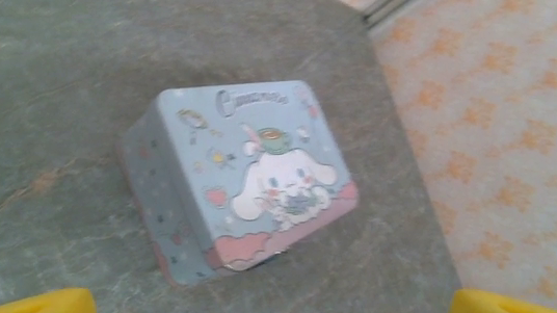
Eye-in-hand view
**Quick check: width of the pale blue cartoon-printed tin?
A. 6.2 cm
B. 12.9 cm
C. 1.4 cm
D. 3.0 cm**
B

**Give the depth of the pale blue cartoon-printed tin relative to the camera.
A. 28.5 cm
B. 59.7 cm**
A

